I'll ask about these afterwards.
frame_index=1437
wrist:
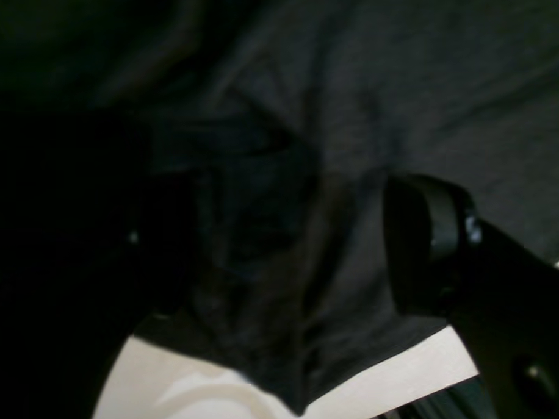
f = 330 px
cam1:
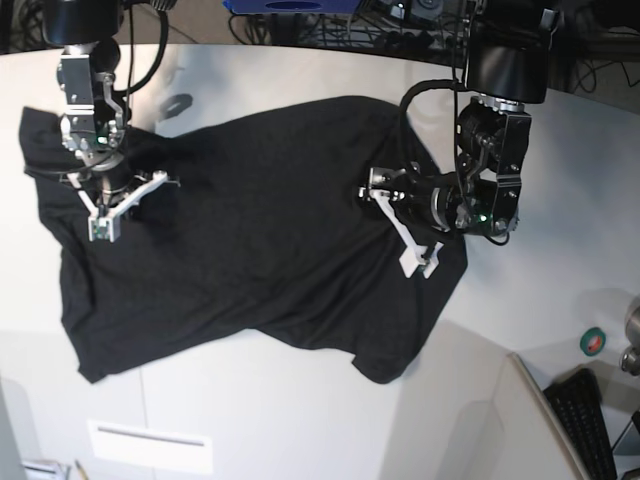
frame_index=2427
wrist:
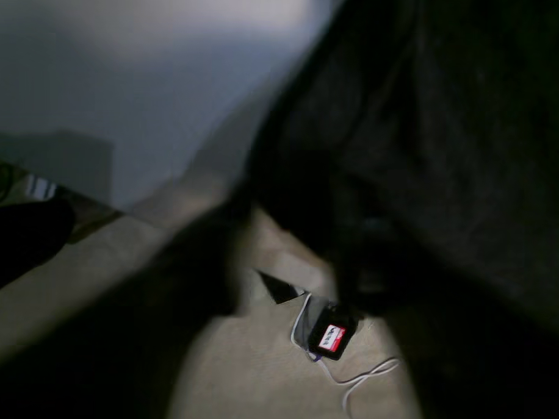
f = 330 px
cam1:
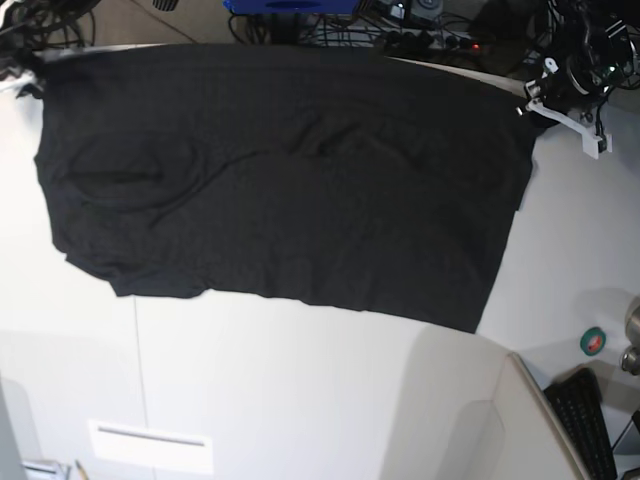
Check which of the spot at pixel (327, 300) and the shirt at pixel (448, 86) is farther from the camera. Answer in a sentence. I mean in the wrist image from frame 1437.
Comparing how far the spot at pixel (327, 300) and the shirt at pixel (448, 86) are from the camera, the farther is the spot at pixel (327, 300).

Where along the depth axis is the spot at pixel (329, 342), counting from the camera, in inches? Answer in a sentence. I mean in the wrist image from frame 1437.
The spot at pixel (329, 342) is at a depth of 6.7 inches.

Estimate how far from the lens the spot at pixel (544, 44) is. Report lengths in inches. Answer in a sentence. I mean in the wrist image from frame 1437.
From where the picture was taken, the spot at pixel (544, 44) is about 5.4 inches away.

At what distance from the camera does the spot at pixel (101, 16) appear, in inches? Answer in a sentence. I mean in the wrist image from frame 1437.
The depth of the spot at pixel (101, 16) is 3.8 inches.

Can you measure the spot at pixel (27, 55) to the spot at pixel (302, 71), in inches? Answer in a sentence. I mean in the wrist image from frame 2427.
The spot at pixel (27, 55) and the spot at pixel (302, 71) sit about 4.7 inches from each other.

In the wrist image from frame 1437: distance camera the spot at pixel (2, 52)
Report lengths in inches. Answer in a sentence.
Measured from the camera, the spot at pixel (2, 52) is 3.8 inches away.

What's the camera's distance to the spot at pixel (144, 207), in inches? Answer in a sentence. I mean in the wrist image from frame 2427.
The spot at pixel (144, 207) has a depth from the camera of 6.4 inches.

